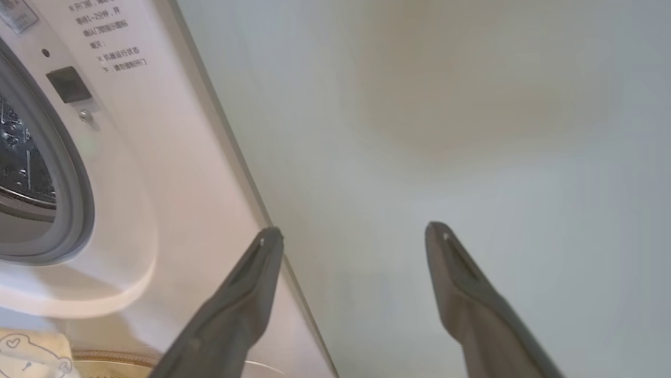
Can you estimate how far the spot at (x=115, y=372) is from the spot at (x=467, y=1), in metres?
0.564 m
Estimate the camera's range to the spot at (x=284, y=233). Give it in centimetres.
27.2 cm
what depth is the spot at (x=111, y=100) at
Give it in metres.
0.217 m
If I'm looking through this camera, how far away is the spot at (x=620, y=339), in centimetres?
30.2 cm
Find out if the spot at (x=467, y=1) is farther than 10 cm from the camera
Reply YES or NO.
YES
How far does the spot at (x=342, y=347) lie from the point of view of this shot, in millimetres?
376 mm
